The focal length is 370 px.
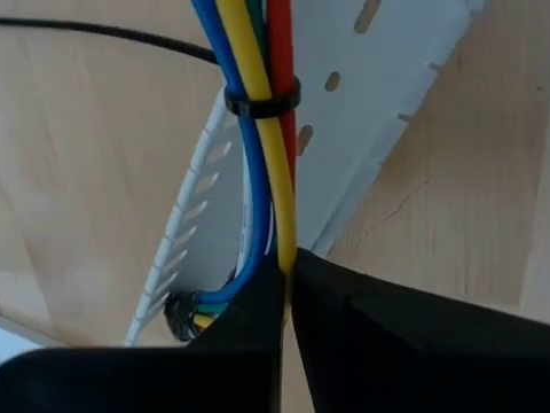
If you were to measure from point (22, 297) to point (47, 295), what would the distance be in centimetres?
2.3

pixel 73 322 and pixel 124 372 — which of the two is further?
pixel 73 322

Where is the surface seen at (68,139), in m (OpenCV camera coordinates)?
(-0.102, -0.033, 0.177)

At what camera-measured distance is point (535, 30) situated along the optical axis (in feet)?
0.388

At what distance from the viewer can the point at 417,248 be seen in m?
0.152

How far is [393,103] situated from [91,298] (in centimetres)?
19.1

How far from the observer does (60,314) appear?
8.81 inches

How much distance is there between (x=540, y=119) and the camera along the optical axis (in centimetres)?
12.6

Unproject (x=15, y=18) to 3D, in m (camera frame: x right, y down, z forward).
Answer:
(-0.119, -0.086, 0.162)

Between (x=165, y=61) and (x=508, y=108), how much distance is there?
12.8cm

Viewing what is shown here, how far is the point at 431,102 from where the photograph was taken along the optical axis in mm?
132

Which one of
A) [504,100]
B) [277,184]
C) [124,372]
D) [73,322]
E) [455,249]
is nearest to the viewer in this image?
[124,372]

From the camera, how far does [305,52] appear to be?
0.133 metres

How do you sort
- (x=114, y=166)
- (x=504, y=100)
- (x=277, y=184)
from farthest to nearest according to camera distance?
(x=114, y=166), (x=504, y=100), (x=277, y=184)

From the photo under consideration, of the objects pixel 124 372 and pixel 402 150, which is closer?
pixel 124 372

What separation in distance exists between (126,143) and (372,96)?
11.0 cm

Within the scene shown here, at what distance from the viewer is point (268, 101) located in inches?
3.11

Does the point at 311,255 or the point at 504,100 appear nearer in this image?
the point at 311,255

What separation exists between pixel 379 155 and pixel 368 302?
0.090 m

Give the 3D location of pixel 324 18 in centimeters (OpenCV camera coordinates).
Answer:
(1.7, -6.4, 12.9)

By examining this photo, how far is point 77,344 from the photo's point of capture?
0.753 ft

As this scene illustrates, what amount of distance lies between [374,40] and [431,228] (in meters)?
0.074

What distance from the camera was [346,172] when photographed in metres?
0.147
